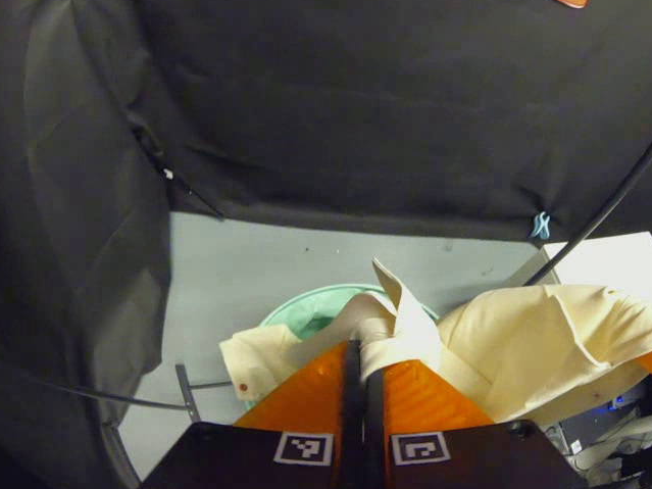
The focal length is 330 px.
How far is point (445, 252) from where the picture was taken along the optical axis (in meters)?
1.196

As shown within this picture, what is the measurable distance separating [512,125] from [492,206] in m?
0.336

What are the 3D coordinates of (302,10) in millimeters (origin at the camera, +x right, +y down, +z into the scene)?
(-63, -522, 494)

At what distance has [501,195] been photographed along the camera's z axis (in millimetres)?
867

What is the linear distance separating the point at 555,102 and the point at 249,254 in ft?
3.625

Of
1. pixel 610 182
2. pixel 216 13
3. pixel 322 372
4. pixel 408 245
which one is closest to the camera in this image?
pixel 322 372

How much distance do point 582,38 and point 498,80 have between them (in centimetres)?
25.0

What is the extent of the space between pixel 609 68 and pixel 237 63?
885 millimetres

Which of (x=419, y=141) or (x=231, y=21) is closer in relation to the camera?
(x=231, y=21)

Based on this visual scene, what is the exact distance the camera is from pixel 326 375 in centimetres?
12.0

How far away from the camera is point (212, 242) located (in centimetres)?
119.4

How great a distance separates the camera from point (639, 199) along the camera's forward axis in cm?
63.2

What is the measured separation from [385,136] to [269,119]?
0.980 ft

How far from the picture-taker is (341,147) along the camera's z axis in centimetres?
81.6

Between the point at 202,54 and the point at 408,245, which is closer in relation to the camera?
the point at 202,54

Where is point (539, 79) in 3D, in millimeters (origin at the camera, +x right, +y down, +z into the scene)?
(479, -410, 529)

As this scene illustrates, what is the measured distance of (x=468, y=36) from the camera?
50.3 cm

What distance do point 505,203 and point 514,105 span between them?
0.379m

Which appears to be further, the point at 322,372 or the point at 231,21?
the point at 231,21

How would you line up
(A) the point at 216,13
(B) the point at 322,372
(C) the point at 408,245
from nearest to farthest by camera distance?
(B) the point at 322,372 → (A) the point at 216,13 → (C) the point at 408,245

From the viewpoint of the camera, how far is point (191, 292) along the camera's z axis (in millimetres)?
1093

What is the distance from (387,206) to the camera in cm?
101.8

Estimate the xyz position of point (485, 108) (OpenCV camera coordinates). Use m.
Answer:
(0.376, -0.358, 0.644)
